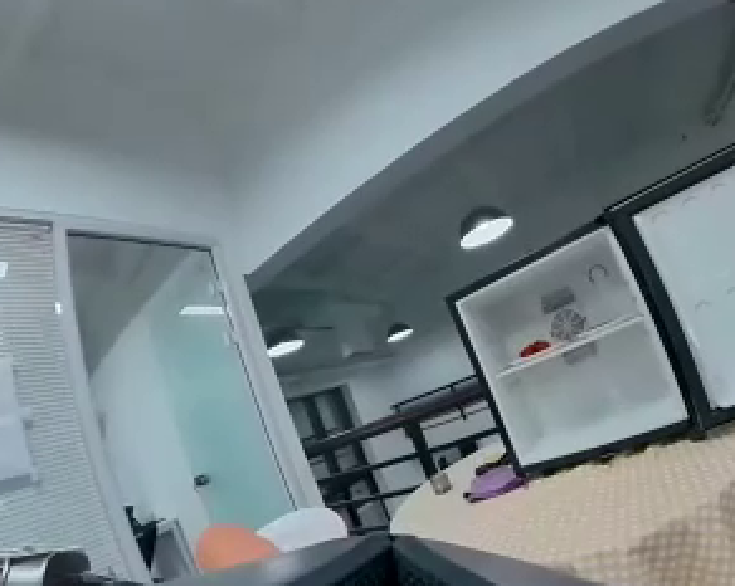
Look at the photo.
Given the spot at (731, 398) and the spot at (565, 38), return the one farther from the camera. The spot at (565, 38)
Depth of the spot at (575, 411) from the viewer? Around 0.83 metres
Which one is closer up, the spot at (76, 225) or the spot at (127, 255)? The spot at (76, 225)
How far from the camera would you say the spot at (225, 428) is? Around 2.09 metres
